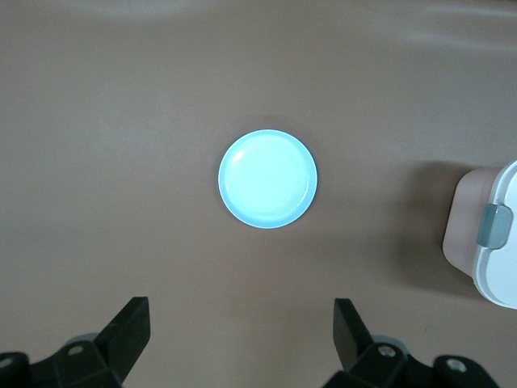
Q1. Nearer to camera: the white box, or the light blue plate?
A1. The white box.

Q2. Work out how far the light blue plate located at [268, 178] is from the white box located at [493, 242].
A2. 373 mm.

Q3. For a 320 mm opening, is the light blue plate narrow enough?
A3. Yes.

